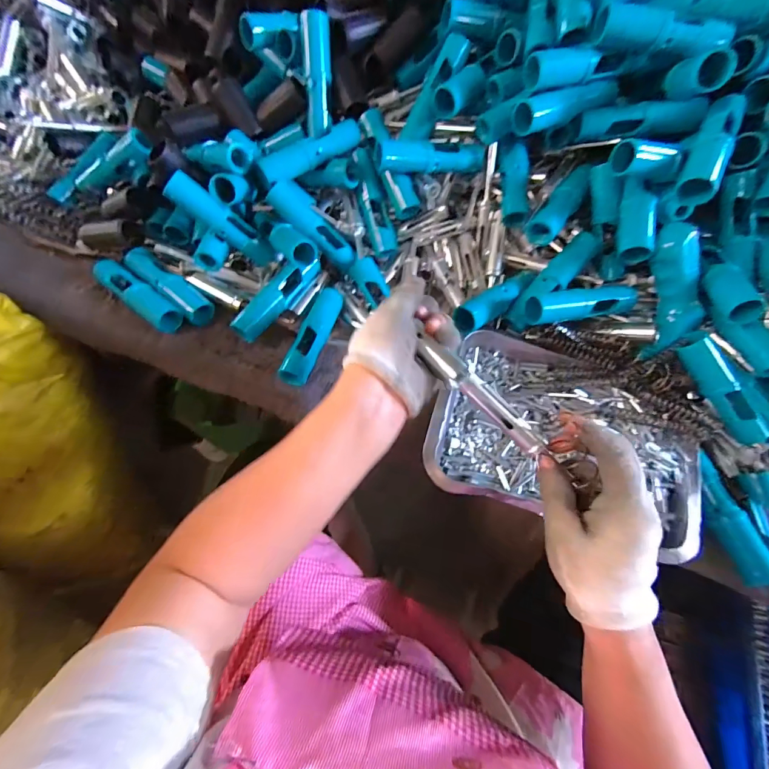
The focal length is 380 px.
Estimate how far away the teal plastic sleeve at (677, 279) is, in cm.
38.2
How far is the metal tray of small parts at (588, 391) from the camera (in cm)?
37.2
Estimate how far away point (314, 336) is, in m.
0.401
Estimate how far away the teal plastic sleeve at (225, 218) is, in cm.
41.8
